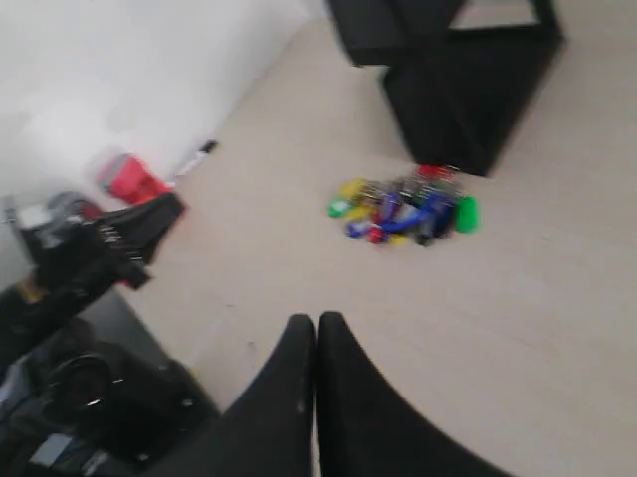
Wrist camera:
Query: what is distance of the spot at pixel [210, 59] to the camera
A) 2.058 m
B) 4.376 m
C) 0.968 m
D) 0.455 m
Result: C
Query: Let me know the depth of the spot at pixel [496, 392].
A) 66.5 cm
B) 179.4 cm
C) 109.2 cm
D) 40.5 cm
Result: D
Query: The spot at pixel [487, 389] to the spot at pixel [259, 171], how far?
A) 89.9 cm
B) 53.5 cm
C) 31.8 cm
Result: B
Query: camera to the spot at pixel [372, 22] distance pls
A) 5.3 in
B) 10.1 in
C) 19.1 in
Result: C
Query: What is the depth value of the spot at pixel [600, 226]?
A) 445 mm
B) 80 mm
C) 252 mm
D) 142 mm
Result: A
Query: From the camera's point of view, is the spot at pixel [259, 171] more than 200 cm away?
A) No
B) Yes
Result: A
